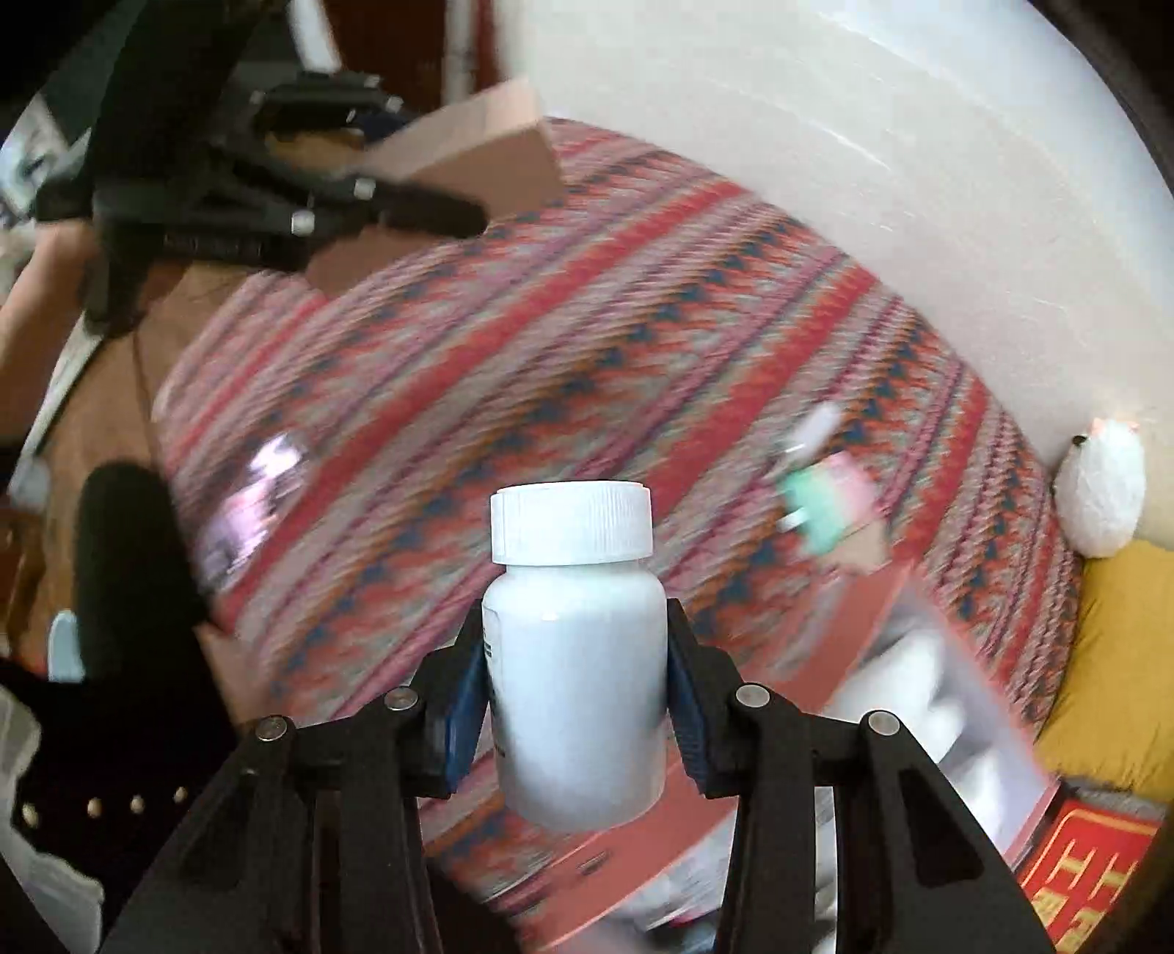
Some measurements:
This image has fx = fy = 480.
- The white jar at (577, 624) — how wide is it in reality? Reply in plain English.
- It's about 3.3 centimetres across.
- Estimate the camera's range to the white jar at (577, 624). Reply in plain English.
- Its depth is about 7.6 centimetres.
